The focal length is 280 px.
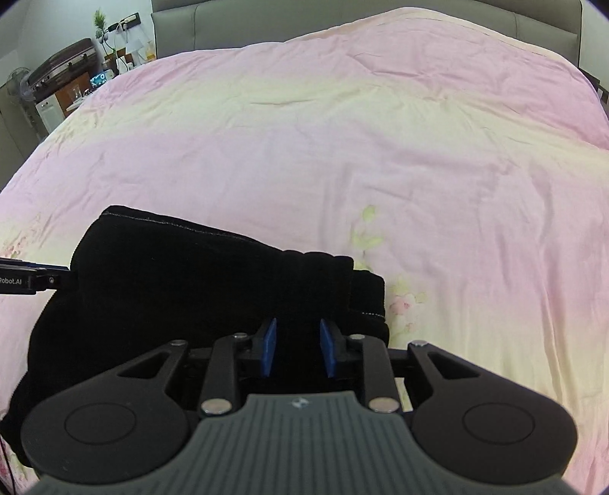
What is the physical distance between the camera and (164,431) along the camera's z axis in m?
0.045

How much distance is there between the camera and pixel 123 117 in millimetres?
580

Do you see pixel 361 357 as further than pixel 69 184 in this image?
No

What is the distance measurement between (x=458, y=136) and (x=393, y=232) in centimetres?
25.1

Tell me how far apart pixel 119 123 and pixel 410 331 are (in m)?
0.764

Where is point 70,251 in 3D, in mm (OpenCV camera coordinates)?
(-335, -7, 315)

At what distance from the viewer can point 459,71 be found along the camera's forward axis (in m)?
0.495

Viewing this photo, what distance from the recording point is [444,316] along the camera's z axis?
221 mm

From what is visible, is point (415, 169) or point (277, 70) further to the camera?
point (277, 70)

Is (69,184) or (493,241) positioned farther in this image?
(69,184)

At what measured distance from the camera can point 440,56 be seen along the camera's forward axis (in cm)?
52.3

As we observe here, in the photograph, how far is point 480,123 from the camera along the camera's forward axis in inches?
15.94

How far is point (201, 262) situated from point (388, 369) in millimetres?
130

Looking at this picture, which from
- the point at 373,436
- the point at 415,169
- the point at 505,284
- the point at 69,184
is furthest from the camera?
the point at 69,184

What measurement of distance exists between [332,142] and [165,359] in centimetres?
37.3

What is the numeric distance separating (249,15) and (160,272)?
1.186 m

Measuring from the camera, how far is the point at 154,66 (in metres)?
0.717

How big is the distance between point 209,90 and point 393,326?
2.098 ft

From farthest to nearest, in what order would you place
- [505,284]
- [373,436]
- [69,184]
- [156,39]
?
[156,39] > [69,184] > [505,284] > [373,436]

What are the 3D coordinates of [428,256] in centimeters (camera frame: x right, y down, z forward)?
(12.7, 0.1, 25.9)

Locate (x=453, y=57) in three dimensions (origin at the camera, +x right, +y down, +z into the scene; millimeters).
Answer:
(391, -507, 513)

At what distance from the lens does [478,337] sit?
8.06 inches

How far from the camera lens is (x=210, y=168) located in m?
0.378
